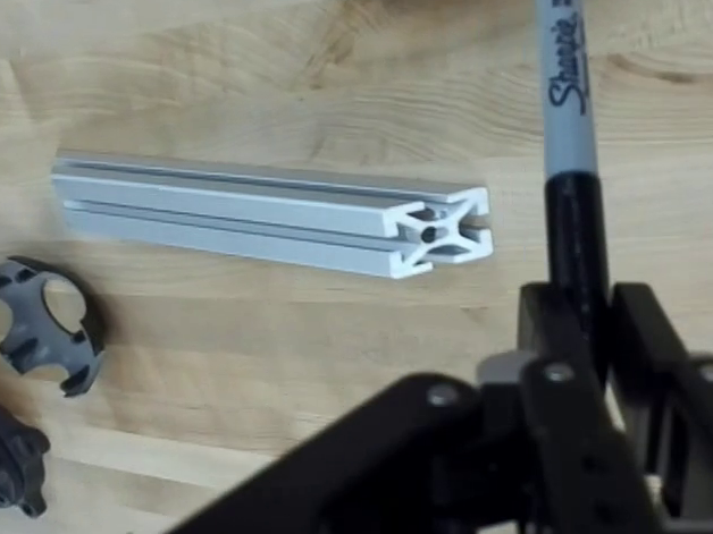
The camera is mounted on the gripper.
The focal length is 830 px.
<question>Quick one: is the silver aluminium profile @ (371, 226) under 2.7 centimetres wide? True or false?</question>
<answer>false</answer>
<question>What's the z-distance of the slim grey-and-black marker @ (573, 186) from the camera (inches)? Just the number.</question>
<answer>7.0</answer>
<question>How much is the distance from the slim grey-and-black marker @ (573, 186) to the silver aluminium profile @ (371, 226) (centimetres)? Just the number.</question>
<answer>22.9</answer>
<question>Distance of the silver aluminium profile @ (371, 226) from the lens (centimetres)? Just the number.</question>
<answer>39.8</answer>
